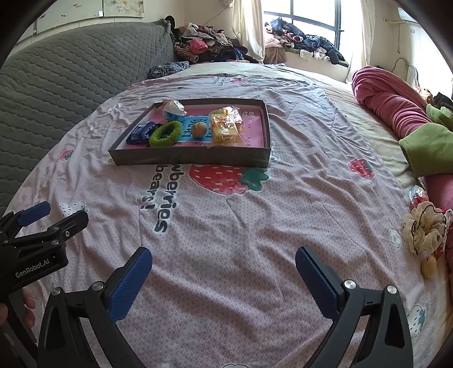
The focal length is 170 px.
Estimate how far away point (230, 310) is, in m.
0.13
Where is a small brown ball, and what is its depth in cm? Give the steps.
Location: (198, 130)
Edges: (193, 136), (205, 123)
Size in the image = √((205 - 193)² + (136 - 123)²) = 18 px
Physical size ≈ 3.3 cm
Distance = focal length · physical size / size in the image = 170 · 3.3 / 18 = 31.2 cm
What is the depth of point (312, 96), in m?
0.51
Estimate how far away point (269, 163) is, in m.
0.28
